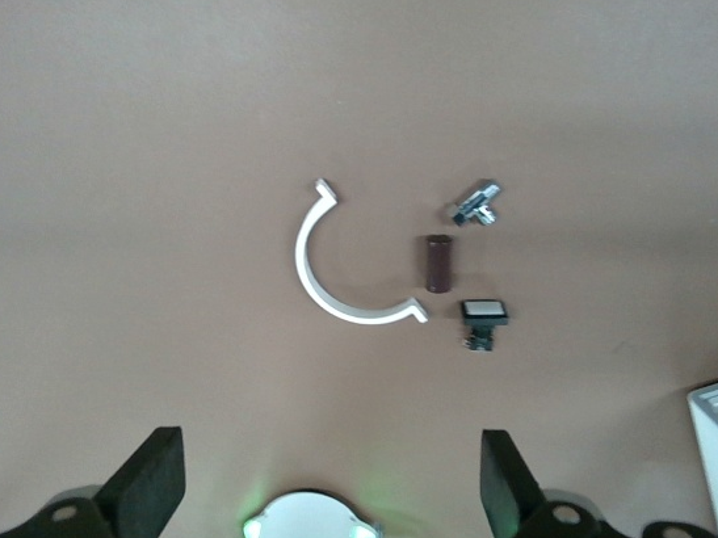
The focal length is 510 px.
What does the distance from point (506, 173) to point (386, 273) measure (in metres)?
0.17

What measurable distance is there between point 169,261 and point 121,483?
1.689 feet

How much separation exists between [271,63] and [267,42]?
2.0 centimetres

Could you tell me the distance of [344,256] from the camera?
589 mm

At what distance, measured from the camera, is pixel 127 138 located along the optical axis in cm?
55.1

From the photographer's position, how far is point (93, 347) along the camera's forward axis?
650 millimetres

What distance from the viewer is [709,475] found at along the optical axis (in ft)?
2.12

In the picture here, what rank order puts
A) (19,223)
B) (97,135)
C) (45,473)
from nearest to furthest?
(97,135)
(19,223)
(45,473)

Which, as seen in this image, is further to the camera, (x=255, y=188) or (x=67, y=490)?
(x=67, y=490)

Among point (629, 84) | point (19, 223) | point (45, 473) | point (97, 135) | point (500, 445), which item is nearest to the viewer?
point (500, 445)

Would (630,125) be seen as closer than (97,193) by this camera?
Yes

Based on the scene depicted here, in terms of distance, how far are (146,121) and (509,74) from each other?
1.258ft

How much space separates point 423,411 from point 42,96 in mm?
572

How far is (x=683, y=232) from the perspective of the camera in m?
0.56

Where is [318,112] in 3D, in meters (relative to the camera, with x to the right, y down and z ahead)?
(-0.042, -0.164, 0.531)

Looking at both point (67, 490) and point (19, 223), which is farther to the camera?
point (67, 490)

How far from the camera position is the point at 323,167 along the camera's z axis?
55.2cm

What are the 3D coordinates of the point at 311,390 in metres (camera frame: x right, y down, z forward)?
(-0.061, 0.157, 0.659)

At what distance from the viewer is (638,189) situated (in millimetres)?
545

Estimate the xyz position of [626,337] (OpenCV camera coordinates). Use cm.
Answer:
(32.5, 8.4, 61.1)

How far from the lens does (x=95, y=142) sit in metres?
0.55

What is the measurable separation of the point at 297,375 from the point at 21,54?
46.7 cm

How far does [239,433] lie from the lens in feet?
2.26
